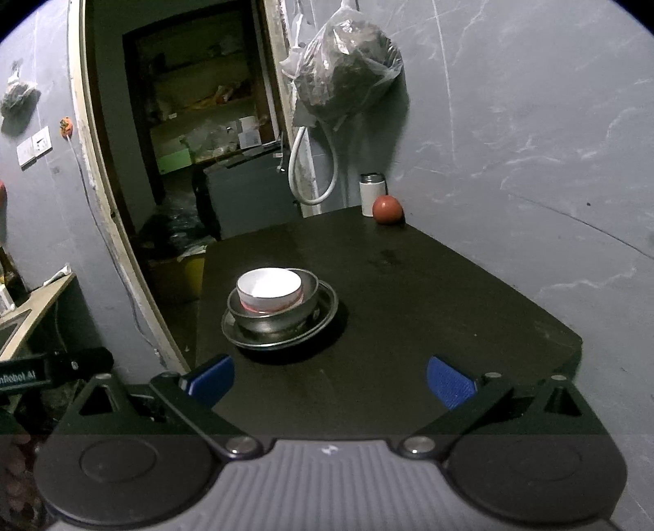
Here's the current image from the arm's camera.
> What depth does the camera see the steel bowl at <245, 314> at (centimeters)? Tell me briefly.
Depth: 37.9 centimetres.
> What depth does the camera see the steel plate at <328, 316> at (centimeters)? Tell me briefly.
Depth: 38.7 centimetres.
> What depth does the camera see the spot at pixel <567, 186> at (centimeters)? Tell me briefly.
Depth: 28.0 centimetres.
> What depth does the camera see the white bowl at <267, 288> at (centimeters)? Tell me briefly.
Depth: 38.9 centimetres.
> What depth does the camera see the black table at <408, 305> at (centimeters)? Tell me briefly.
Depth: 43.6 centimetres.
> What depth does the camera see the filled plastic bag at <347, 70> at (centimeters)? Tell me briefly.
Depth: 50.0 centimetres.
